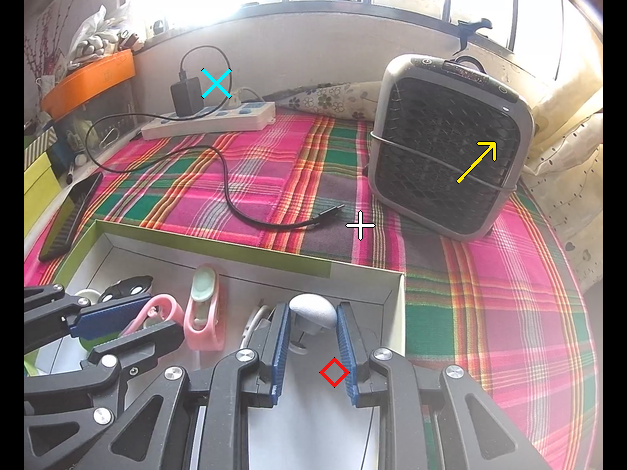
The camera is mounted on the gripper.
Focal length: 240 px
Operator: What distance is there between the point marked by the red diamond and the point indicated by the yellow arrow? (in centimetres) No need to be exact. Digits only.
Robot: 17
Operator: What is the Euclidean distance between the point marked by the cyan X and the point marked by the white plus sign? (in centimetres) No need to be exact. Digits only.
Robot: 44
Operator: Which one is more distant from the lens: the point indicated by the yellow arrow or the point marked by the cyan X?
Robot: point marked by the cyan X
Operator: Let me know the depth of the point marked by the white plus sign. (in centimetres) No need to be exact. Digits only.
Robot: 19
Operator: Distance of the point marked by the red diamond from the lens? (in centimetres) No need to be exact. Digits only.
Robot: 11
